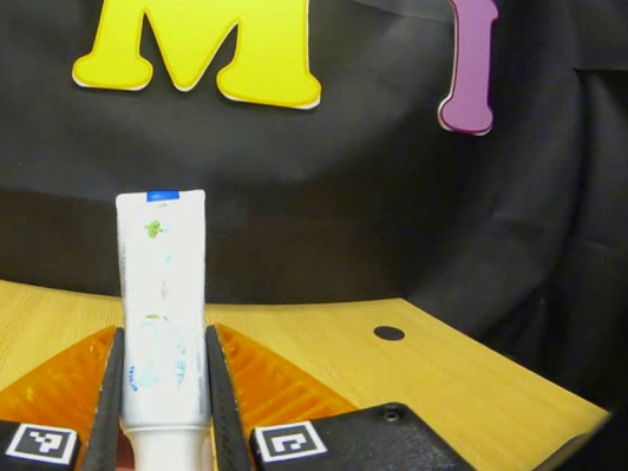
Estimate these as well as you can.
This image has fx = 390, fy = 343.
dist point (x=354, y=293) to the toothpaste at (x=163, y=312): 55.3 cm
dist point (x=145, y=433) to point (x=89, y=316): 38.6 cm
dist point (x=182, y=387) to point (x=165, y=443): 2.2 cm
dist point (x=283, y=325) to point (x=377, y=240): 21.7 cm
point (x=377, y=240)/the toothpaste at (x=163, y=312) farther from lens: Point (x=377, y=240)
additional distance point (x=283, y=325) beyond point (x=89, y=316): 12.8 cm
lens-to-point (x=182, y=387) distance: 10.7 cm
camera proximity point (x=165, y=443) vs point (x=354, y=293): Point (x=165, y=443)
